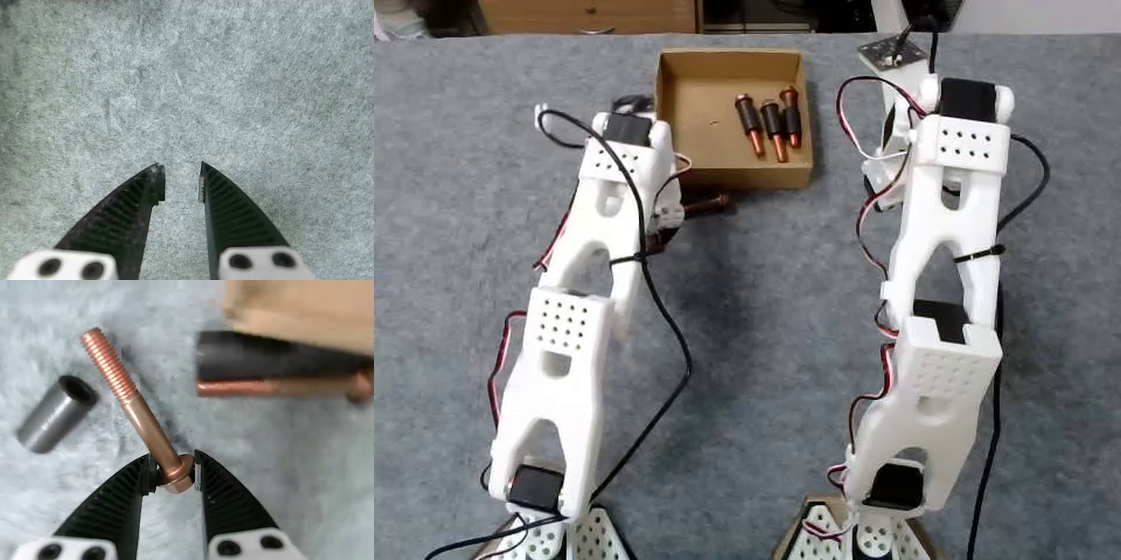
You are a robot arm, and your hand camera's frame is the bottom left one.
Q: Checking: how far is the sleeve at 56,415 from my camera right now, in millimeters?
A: 125 mm
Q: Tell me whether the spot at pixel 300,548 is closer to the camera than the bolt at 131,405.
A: nope
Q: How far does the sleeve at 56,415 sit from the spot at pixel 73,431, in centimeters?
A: 1.3 cm
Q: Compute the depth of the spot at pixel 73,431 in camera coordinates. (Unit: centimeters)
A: 13.5 cm
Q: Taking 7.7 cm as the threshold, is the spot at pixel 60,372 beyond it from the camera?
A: yep
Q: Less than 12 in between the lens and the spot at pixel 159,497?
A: yep
